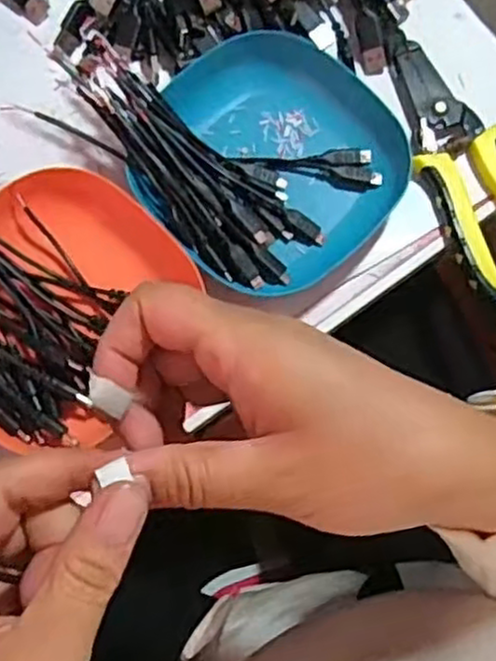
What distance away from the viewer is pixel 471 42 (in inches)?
18.03

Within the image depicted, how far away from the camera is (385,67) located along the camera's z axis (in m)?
0.453

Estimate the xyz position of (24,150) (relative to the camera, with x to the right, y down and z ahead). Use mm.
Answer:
(-133, -107, 440)

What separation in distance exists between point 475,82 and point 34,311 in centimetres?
29.6

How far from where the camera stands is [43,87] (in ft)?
1.469

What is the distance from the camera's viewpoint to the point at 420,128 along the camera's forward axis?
1.435ft

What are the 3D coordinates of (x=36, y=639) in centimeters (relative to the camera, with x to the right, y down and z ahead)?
(-5.9, 8.6, 20.3)

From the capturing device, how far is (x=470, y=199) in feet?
1.426

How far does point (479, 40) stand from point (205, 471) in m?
0.357

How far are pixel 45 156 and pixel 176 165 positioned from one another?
89 millimetres

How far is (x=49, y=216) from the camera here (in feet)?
1.335

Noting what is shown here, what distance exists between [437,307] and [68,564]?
32.5cm

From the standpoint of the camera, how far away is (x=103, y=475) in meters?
0.226

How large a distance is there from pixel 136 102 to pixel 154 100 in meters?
0.010

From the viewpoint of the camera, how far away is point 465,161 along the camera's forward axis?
438 mm

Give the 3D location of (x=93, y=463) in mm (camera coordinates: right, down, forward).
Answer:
(-50, 44, 238)

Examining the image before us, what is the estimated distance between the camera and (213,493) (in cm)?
22.6
